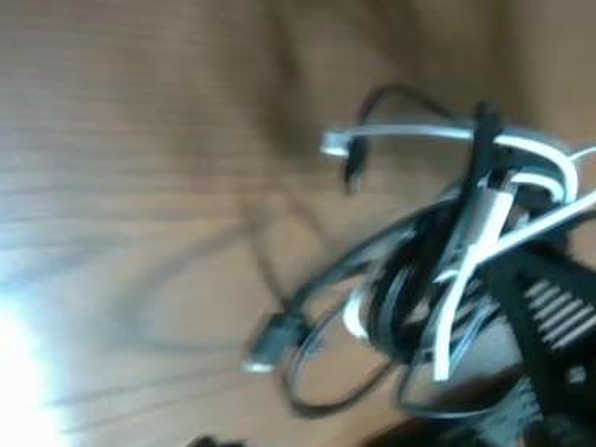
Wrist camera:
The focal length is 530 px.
farther from camera: point (541, 52) or point (146, 291)? Point (541, 52) sits farther back.
farther from camera: point (449, 220) or point (367, 402)? Point (367, 402) sits farther back.
farther from camera: point (421, 39) or point (95, 112)? Point (421, 39) sits farther back.
Give the depth of point (510, 36) relative to the camera. Roughly 35.2 centimetres.
Distance, point (421, 39) to point (510, 36)? About 9.0 centimetres.
